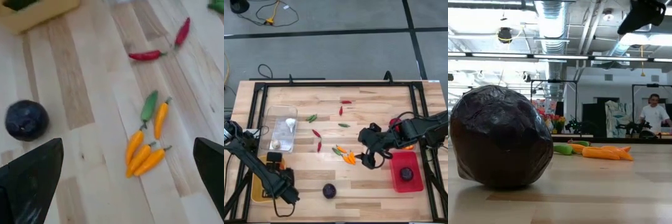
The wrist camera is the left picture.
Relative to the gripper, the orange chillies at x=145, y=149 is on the right.
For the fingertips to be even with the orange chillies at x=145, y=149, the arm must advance 6.4 inches.
